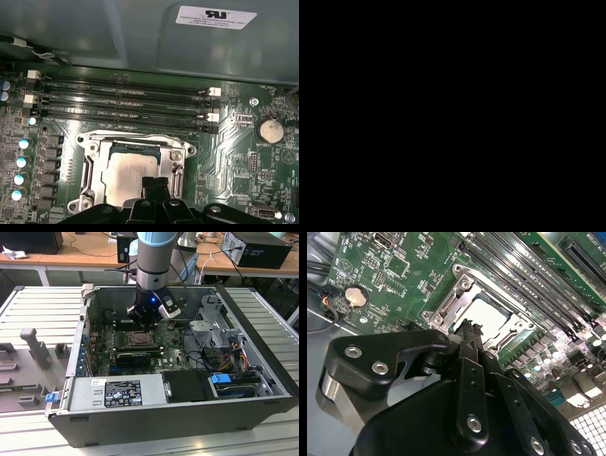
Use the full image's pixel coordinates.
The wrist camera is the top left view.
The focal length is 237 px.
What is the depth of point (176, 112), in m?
0.202
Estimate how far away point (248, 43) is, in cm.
12.1
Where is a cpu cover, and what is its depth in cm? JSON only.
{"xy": [129, 140], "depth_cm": 19.8}
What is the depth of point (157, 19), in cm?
10.5
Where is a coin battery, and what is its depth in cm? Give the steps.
Location: (269, 129)
Edge pixels: (260, 140), (279, 121)
Size in pixels = sqrt((279 - 260)^2 + (140 - 121)^2) = 27 px
Actual size ≈ 2.2 cm
Distance from the camera = focal length * actual size / size in pixels = 237 * 2.2 / 27 = 19.3 cm
